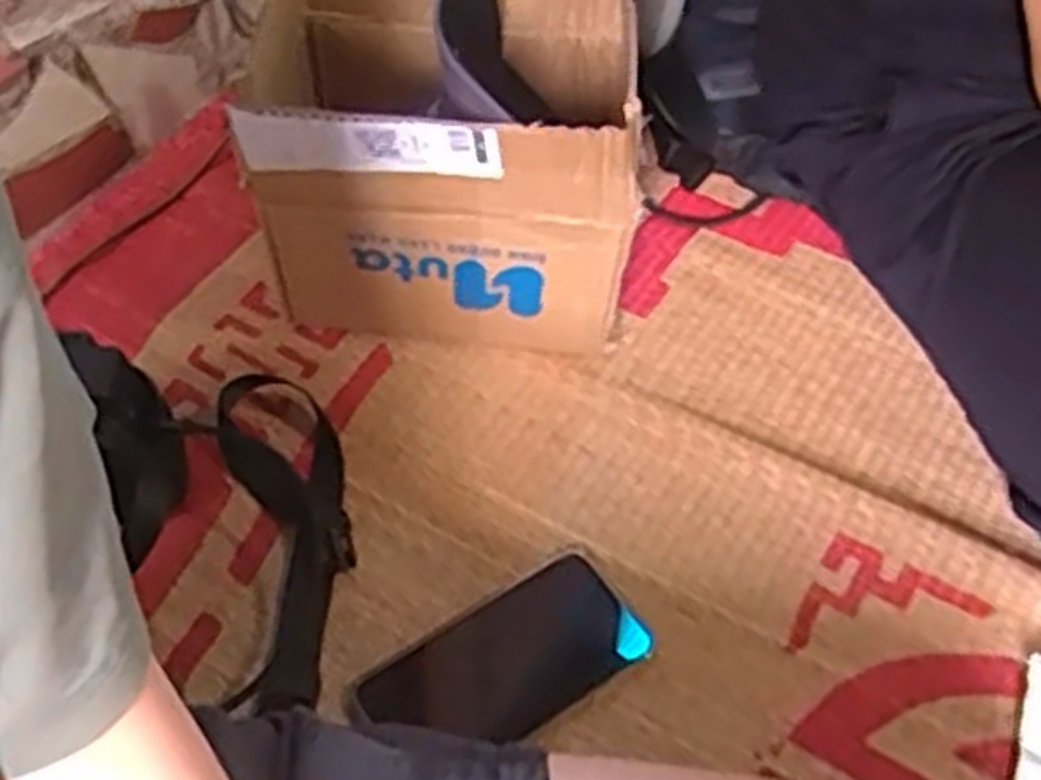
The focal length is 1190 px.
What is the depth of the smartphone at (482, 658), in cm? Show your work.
Opposite edges: (355, 721), (598, 572)
Actual size across the line of sight ~ 15.7 cm
Size in the image = sqrt((598 - 355)**2 + (721 - 572)**2) = 285 px
Depth = focal length * actual size / size in the image = 1190 * 15.7 / 285 = 65.6 cm
